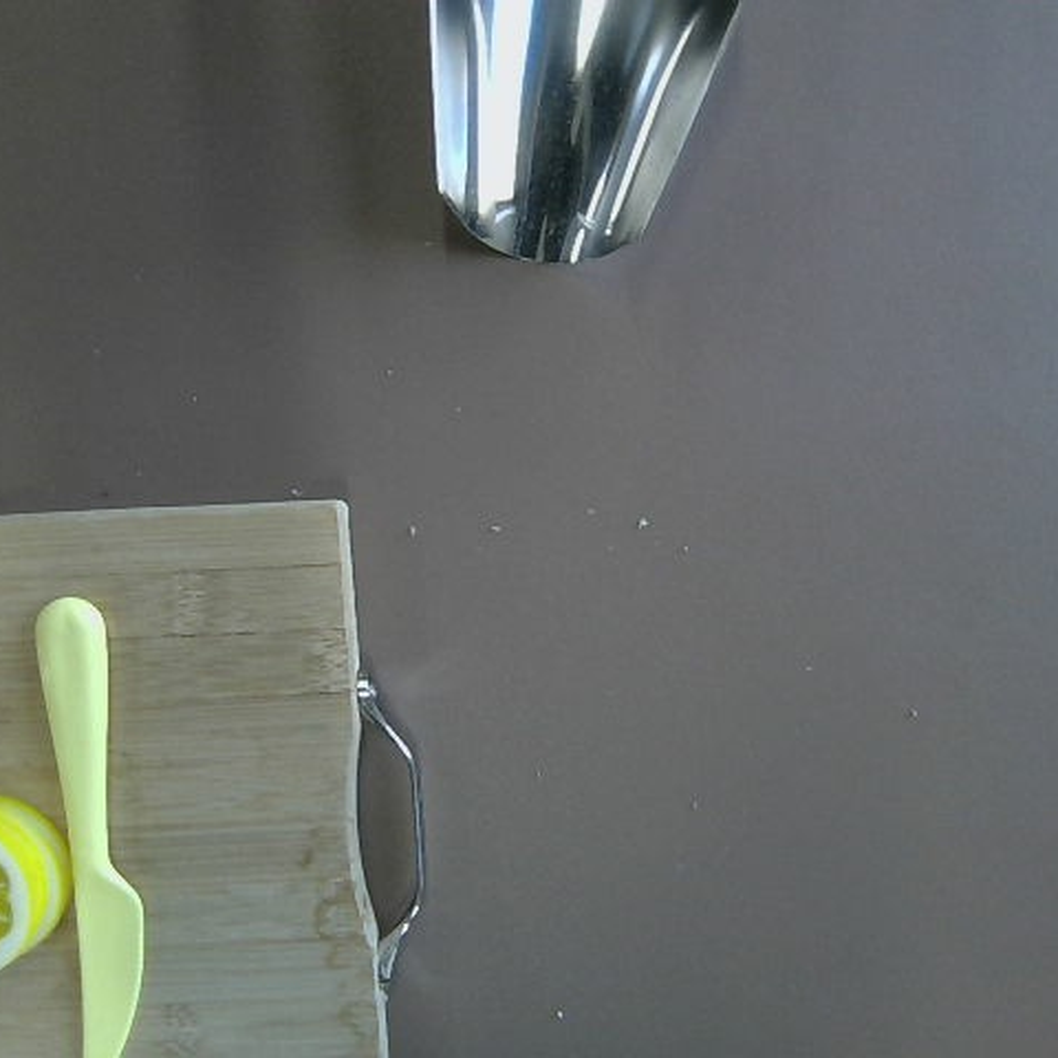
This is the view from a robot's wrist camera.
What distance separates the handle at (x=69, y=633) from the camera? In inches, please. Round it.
~13 inches.

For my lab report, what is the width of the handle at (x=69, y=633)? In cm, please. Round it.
~2 centimeters.

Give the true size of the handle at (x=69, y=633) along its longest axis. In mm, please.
~93 millimeters.

